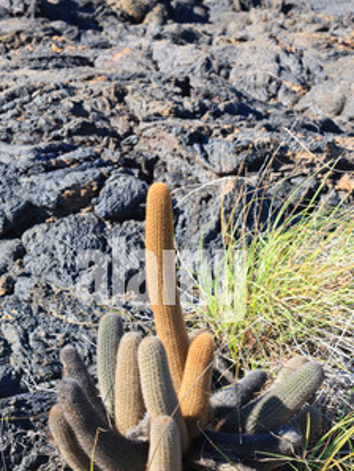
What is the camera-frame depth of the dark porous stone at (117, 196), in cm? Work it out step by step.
Edges: (96, 199), (145, 199)
True size parallel to the image plane ≈ 27.8 cm
Apparent size = 145 − 96 = 49 px
Focal length ≈ 710 px
Distance from the camera = focal length × true size / apparent size = 710 × 27.8 / 49 = 402.8 cm
